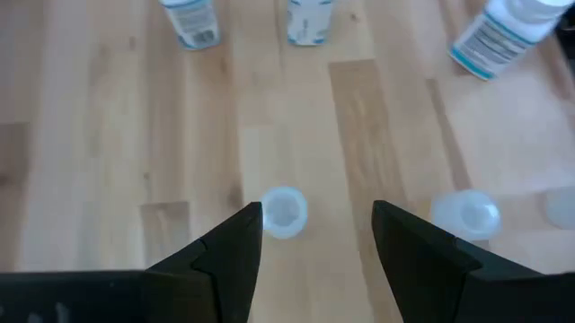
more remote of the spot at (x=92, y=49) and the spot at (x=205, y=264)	the spot at (x=92, y=49)
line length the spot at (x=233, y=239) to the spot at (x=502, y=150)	27.1 centimetres
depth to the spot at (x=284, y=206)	17.5 centimetres
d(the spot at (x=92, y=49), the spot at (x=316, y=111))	21.7 centimetres
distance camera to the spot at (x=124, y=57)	26.7 centimetres
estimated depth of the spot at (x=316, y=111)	25.8 centimetres
